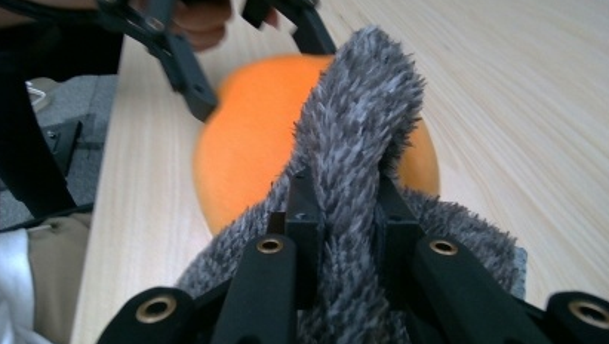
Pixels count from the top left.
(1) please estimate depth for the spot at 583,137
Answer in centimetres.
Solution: 25.0 cm.
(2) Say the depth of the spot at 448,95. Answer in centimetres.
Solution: 29.1 cm.
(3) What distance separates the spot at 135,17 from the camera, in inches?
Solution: 6.0 in.
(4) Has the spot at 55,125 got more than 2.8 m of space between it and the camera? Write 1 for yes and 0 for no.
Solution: 0
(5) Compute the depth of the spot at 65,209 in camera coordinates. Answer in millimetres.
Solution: 431 mm.
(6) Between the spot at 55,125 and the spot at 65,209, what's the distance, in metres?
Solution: 1.143 m.
